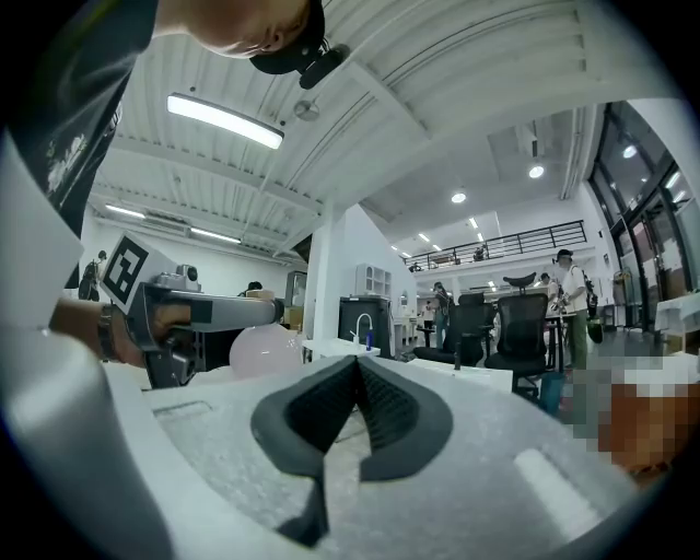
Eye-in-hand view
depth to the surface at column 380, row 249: 14.5 feet
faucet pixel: column 357, row 337
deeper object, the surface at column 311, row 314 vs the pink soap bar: no pink soap bar in view
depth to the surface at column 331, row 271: 7.1 feet
